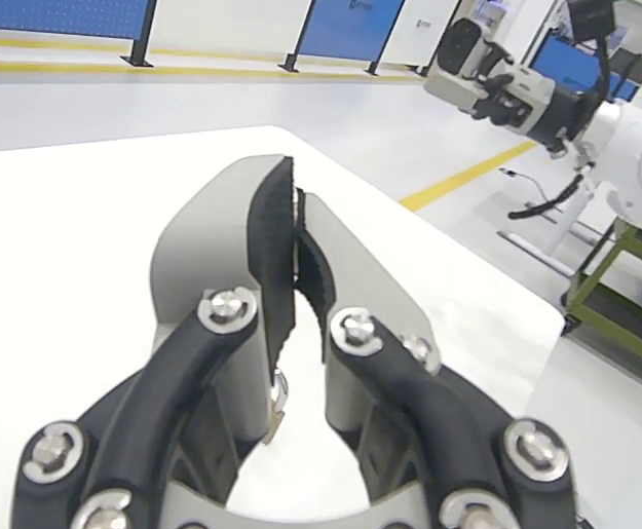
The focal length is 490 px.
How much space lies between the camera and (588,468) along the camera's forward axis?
4.734ft

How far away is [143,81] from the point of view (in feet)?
7.641

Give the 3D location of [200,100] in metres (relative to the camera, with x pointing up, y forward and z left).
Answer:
(0.838, 2.429, 0.617)

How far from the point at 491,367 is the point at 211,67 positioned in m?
2.828

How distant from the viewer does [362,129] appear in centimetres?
309.1

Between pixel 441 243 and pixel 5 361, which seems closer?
pixel 5 361

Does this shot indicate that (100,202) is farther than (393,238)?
No

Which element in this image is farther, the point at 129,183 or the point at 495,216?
the point at 495,216

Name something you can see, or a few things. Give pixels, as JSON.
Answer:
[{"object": "key", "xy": [278, 401]}]

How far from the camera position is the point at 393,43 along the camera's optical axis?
4638 mm

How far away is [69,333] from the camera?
38.7 cm

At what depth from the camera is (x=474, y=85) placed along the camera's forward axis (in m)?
0.436

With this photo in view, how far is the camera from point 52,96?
6.147 feet

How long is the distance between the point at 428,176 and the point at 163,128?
1.577 metres

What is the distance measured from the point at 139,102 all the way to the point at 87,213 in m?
1.862

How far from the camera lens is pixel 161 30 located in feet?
8.539

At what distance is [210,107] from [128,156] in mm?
1913

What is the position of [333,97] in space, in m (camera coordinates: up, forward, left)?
(1.190, 3.402, -0.088)
